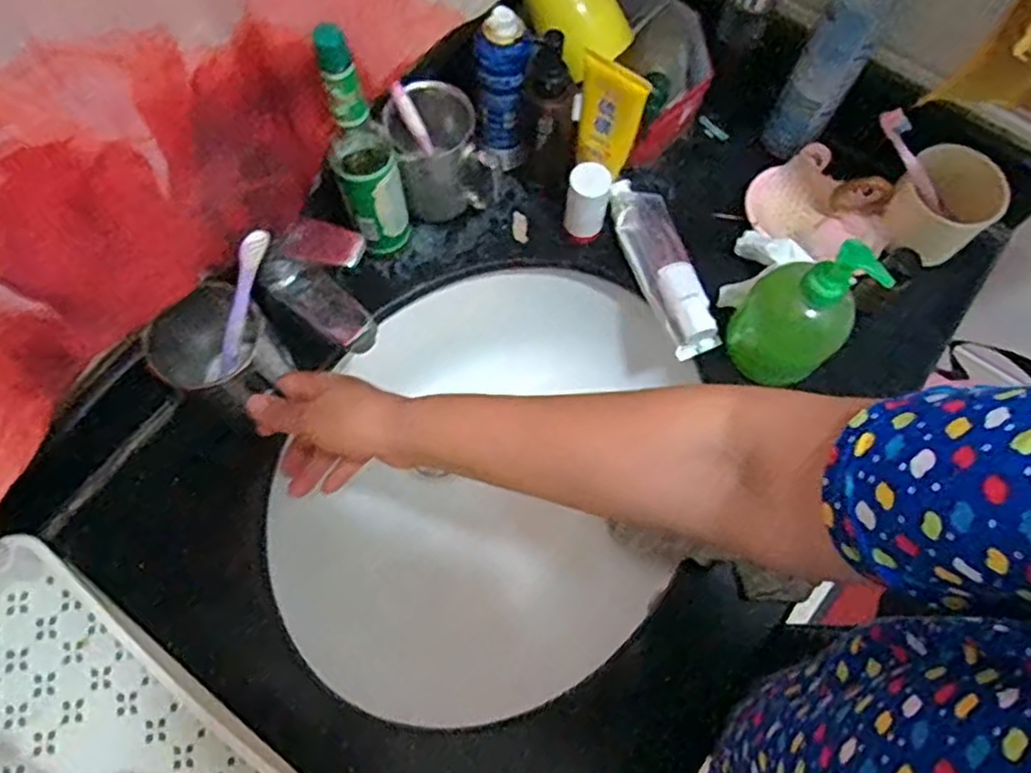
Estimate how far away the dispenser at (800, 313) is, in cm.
56.0
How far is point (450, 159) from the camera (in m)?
0.595
